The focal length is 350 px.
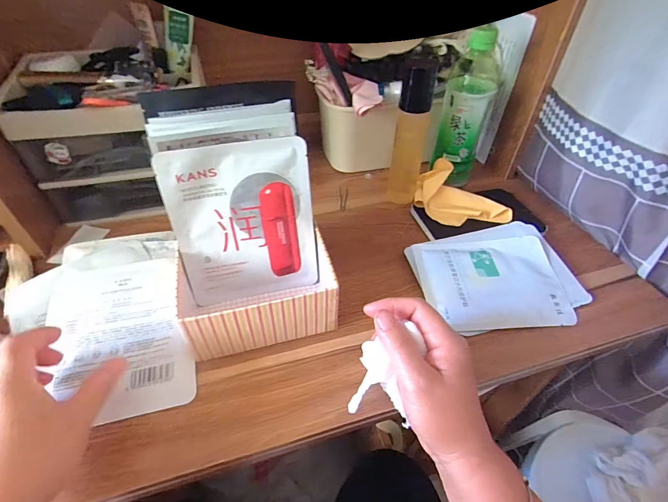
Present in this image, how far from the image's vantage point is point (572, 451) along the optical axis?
1.797 ft

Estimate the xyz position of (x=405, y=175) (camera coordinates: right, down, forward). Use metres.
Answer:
(0.104, -0.109, 0.511)

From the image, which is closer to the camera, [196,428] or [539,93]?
[196,428]

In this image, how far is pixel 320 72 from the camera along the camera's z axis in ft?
1.55

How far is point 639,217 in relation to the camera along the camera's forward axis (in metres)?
0.40

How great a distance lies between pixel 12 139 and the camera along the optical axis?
38.7 cm

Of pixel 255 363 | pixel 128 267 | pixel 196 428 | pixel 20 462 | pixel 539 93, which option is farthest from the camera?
pixel 539 93

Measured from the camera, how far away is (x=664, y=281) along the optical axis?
0.42m

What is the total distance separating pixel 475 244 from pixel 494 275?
2.02 inches

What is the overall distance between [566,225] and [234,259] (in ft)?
1.44

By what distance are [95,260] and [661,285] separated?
667mm

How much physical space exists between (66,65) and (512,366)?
62.2 cm

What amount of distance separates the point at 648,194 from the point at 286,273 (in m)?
0.40

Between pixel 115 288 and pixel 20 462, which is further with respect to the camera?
pixel 115 288

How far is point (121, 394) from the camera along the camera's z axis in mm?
308

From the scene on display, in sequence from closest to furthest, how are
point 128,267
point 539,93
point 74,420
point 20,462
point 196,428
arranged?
point 20,462 < point 74,420 < point 196,428 < point 128,267 < point 539,93

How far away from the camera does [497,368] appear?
35.2 cm

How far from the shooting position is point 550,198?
1.652 ft

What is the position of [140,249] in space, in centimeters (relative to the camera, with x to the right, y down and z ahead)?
(-22.7, -0.2, 41.5)

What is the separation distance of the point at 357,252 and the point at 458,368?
0.21m

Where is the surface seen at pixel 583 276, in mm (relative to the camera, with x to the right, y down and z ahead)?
(301, 31, 425)

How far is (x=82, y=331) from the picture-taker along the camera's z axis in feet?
1.11

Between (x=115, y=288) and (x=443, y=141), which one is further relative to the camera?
(x=443, y=141)
